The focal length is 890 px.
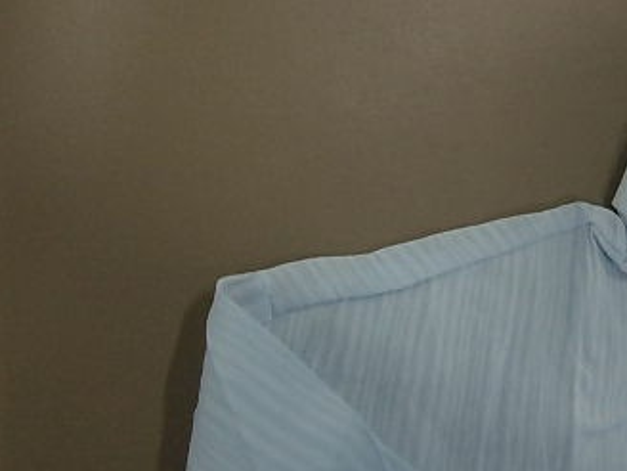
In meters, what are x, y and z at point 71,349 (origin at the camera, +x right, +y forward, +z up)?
(-0.075, 0.284, -0.035)

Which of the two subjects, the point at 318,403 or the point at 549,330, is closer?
the point at 318,403

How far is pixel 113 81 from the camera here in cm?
30.2

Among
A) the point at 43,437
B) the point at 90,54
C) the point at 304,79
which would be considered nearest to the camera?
the point at 43,437

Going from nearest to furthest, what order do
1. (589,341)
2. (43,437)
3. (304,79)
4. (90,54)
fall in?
(43,437) < (90,54) < (304,79) < (589,341)

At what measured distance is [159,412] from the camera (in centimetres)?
29.0

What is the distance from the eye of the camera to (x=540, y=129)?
35.7cm

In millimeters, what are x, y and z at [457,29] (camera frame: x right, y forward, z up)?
(58, 351, 83)

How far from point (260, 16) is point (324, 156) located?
57 millimetres

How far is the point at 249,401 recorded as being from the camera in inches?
11.73

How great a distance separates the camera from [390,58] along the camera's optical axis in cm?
33.9

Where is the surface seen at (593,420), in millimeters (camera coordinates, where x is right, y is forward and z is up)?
(106, 341, -70)

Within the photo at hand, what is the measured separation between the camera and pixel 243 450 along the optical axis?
0.295 metres

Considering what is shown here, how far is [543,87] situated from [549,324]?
0.319 ft

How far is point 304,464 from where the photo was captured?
0.302 m

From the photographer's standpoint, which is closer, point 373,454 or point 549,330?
point 373,454

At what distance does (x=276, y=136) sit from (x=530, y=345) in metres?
0.124

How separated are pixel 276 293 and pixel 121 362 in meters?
0.055

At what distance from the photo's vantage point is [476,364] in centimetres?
32.9

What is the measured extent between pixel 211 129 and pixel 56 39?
59 mm

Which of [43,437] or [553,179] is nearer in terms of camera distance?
[43,437]

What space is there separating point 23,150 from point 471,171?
0.163 metres

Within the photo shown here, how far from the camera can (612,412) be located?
1.131ft
